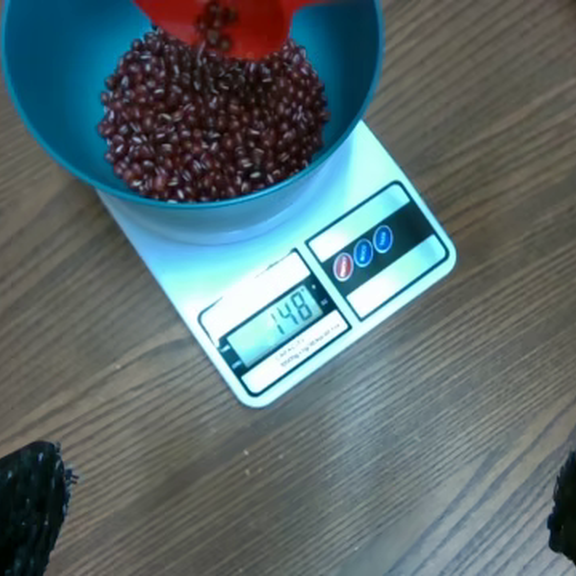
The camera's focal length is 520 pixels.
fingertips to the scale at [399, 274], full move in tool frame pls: right by 0.046 metres, down by 0.054 metres, forward by 0.206 metres
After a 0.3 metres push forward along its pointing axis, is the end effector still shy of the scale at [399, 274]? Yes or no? no
